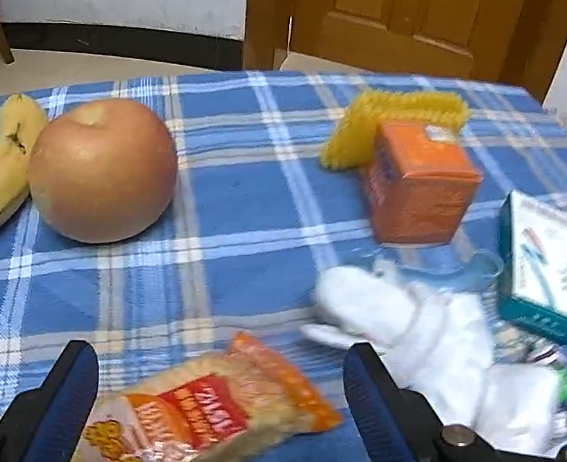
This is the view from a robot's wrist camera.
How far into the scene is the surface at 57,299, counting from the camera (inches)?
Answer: approximately 7.1 in
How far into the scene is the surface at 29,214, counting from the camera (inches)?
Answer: approximately 8.3 in
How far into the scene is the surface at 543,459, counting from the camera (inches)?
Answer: approximately 2.8 in
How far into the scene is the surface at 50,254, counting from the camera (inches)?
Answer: approximately 7.7 in
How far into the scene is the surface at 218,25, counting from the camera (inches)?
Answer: approximately 51.8 in
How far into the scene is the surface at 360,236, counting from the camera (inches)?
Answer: approximately 9.1 in
